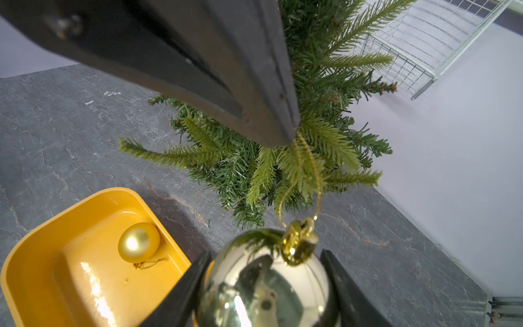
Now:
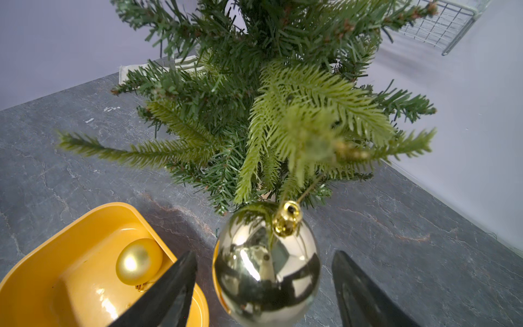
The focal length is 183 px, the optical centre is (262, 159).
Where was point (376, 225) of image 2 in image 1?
[347, 229]
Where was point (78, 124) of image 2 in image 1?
[77, 105]
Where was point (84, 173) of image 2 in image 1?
[84, 155]
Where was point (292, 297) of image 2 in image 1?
moved
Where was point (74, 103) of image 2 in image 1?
[73, 83]
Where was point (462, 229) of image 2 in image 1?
[415, 238]
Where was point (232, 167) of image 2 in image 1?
[238, 172]
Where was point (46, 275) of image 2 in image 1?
[49, 247]
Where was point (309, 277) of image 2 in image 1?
moved
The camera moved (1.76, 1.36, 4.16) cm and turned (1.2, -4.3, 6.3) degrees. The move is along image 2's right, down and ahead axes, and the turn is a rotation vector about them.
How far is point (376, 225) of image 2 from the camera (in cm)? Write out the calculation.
Match in image 1: (347, 229)
Lens distortion: small
Corrected for the turn = (347, 229) rotated by (-1.2, 4.3, -6.3) degrees = (373, 225)
Parallax in x = 373 − 376 = -3 px, too small to triangulate
Estimated depth ≈ 36.8 cm
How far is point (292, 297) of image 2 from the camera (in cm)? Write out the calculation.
Match in image 1: it moved, so can't triangulate
Estimated depth ≈ 7.8 cm
